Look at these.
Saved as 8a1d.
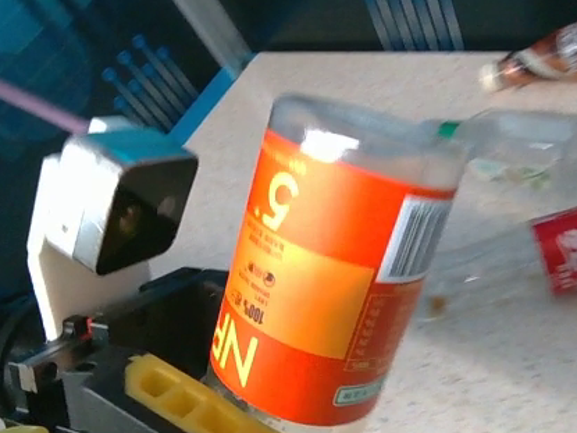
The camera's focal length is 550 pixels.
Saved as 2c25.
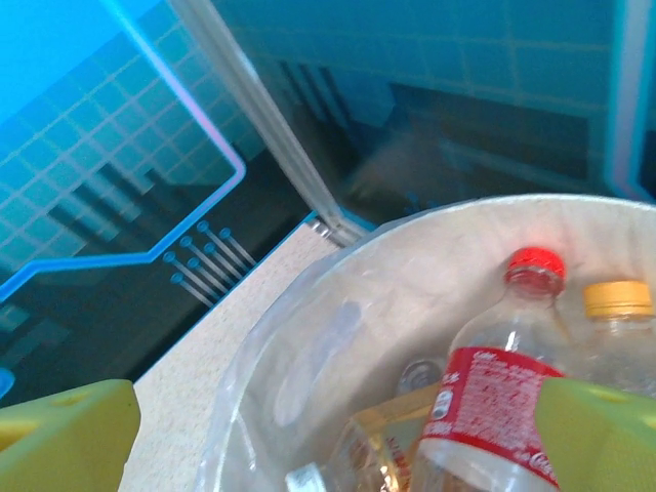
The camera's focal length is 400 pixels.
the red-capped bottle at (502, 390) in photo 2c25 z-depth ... 6.8 inches
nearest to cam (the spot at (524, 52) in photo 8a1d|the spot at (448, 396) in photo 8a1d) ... the spot at (448, 396) in photo 8a1d
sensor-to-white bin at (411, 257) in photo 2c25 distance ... 9.8 inches
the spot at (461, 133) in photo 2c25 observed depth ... 12.7 inches
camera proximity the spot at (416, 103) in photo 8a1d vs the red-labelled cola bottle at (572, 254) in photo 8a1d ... the red-labelled cola bottle at (572, 254) in photo 8a1d
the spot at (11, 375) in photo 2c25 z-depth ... 23.2 inches
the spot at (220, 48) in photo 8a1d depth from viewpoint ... 38.0 inches
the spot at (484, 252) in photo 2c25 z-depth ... 9.6 inches
